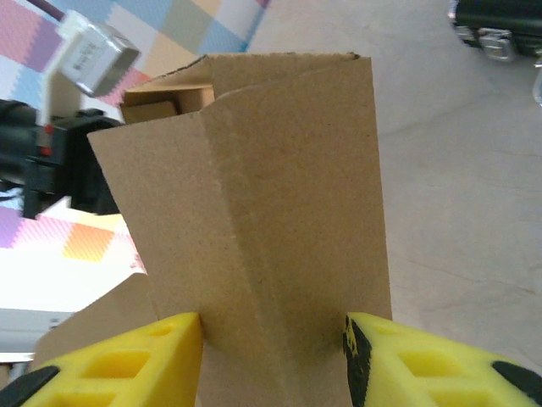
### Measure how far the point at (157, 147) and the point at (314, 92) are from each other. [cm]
My estimate is 3.9 cm.

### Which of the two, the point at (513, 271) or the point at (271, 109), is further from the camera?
the point at (513, 271)

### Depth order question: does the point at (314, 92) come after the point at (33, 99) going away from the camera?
No

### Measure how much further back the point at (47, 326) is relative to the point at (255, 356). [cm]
Looks like 34.8 cm.

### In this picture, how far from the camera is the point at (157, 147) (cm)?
7.5 cm from the camera.

